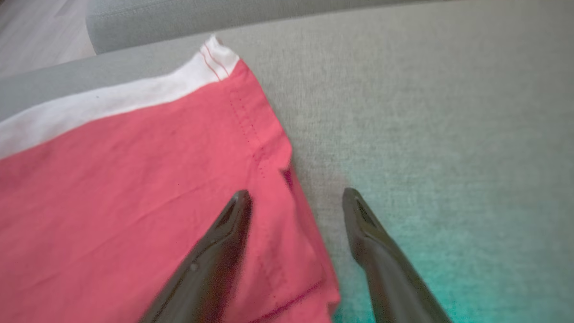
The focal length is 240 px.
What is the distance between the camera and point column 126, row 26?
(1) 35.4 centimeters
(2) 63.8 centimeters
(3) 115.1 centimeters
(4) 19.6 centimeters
1
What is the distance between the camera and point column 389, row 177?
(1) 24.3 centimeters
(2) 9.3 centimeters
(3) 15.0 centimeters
2
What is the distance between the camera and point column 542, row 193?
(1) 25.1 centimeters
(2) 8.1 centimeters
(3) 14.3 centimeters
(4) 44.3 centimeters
2
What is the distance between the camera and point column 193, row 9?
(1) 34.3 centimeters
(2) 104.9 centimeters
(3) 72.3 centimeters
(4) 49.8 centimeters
1
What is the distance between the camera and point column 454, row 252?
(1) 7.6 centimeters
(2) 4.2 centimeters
1
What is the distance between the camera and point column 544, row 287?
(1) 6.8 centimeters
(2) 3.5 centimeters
1
